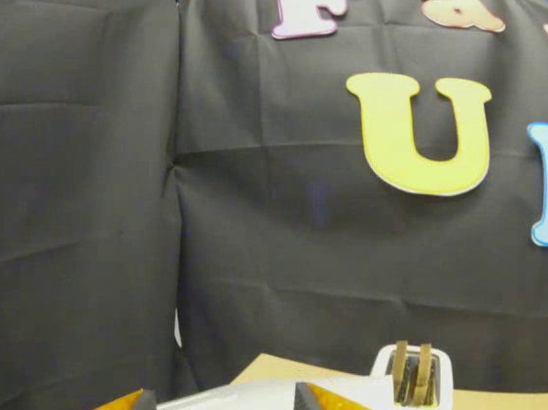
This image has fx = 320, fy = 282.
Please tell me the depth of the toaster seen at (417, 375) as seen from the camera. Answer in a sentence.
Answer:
The depth of the toaster seen at (417, 375) is 35.1 centimeters.
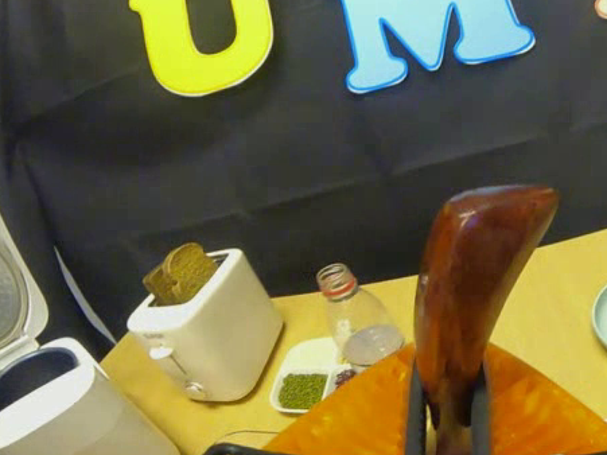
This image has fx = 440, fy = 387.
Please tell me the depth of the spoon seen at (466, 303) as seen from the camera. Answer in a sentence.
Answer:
The depth of the spoon seen at (466, 303) is 9.4 centimeters.
